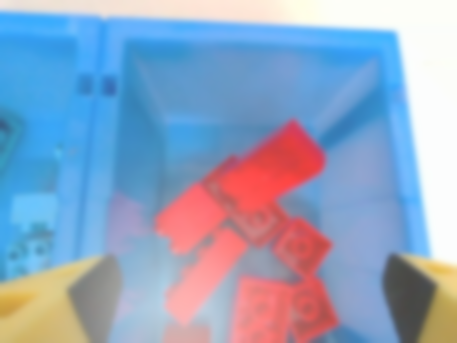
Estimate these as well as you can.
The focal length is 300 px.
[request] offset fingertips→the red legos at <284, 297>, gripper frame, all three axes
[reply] right 2.2 centimeters, then down 9.0 centimeters, then forward 6.5 centimeters
